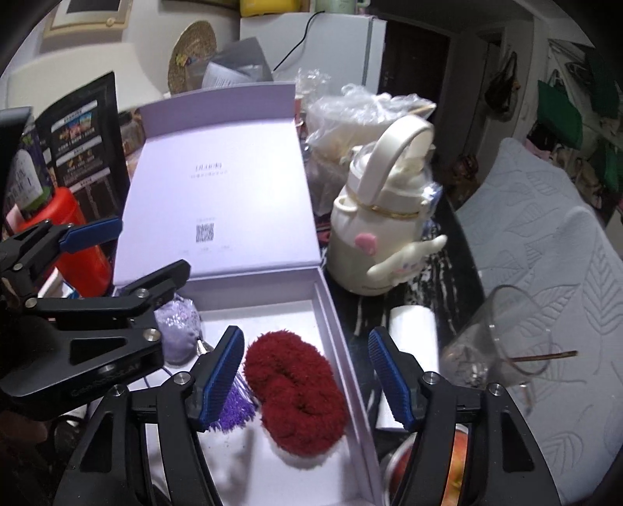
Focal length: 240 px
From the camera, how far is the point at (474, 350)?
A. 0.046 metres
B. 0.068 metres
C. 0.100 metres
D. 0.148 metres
D.
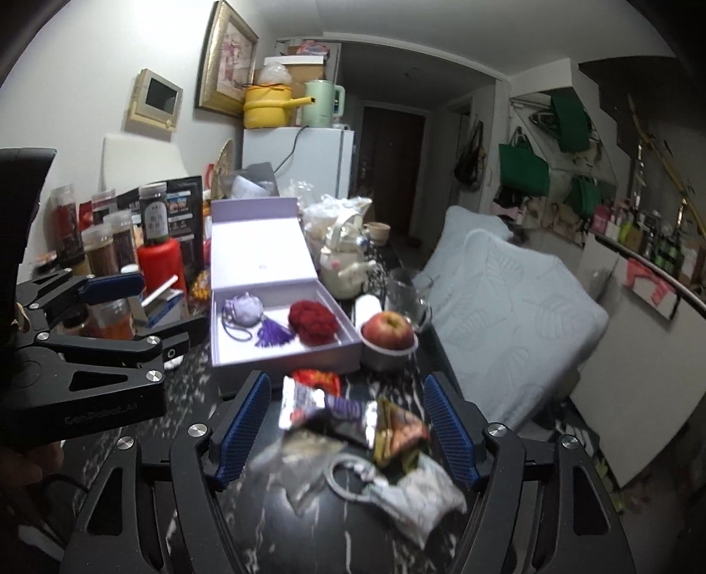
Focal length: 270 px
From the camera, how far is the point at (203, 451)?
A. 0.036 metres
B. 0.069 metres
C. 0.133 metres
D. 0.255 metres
B.
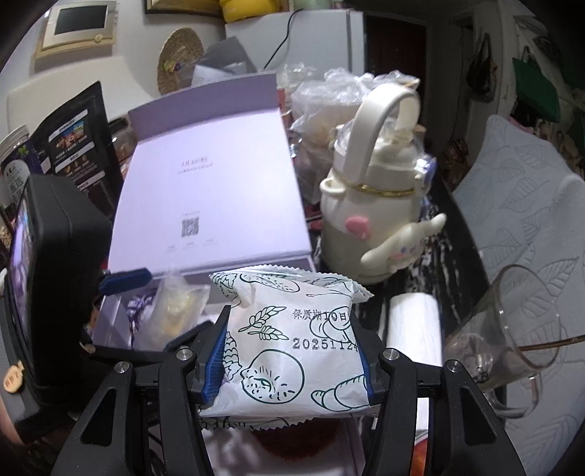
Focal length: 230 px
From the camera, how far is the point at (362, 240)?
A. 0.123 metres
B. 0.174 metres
B.
